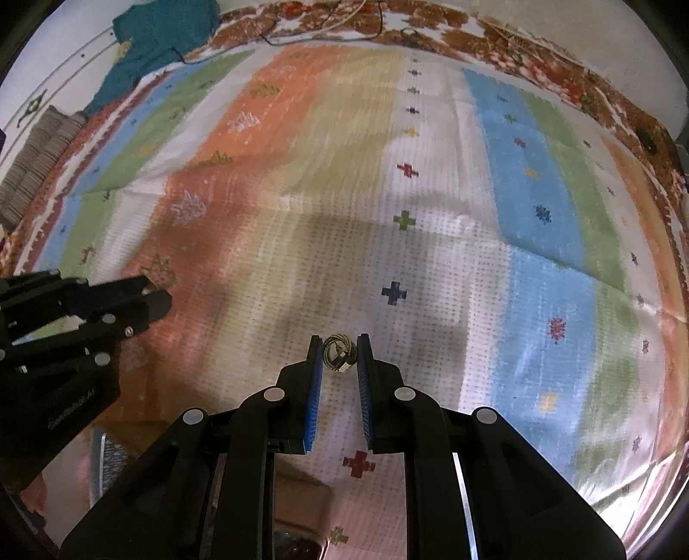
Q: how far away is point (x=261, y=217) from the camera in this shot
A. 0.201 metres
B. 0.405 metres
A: A
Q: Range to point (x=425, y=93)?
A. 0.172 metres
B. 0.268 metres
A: B
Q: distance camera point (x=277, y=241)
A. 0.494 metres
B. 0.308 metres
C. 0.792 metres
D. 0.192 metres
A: D
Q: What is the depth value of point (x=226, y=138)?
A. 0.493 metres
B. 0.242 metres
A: B
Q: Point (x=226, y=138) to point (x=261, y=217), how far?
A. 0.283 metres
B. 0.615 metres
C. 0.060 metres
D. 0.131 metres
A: D
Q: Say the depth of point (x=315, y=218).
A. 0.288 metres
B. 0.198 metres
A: B
